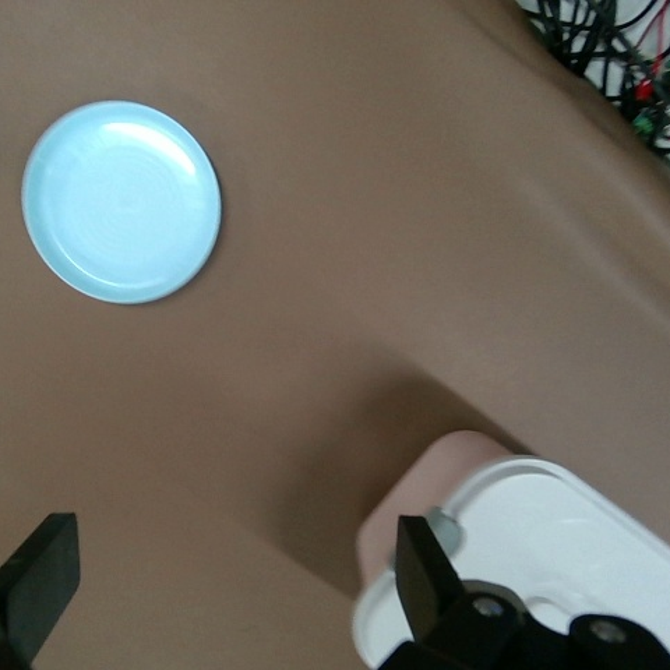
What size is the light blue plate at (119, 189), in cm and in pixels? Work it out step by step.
Actual size ≈ 18.9 cm
Opposite edges: (121, 102), (121, 302)
Apparent size = 302 - 102 = 200 px
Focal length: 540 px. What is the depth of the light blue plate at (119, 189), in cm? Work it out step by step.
Distance from the camera = focal length · actual size / apparent size = 540 · 18.9 / 200 = 51.0 cm
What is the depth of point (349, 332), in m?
0.565
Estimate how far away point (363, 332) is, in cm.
56.5
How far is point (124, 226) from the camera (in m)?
0.534
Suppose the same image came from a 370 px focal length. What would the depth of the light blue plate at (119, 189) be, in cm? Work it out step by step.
Distance from the camera = focal length · actual size / apparent size = 370 · 18.9 / 200 = 35.0 cm
